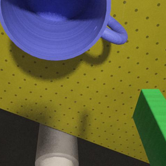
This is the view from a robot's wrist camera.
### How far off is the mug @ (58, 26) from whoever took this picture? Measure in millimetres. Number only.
216

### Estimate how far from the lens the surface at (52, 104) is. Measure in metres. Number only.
0.318

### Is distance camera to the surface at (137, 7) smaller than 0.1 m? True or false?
False.

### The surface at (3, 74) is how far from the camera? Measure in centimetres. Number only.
27.4

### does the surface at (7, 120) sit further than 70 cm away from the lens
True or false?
True.

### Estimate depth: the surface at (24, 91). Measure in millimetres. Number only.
295

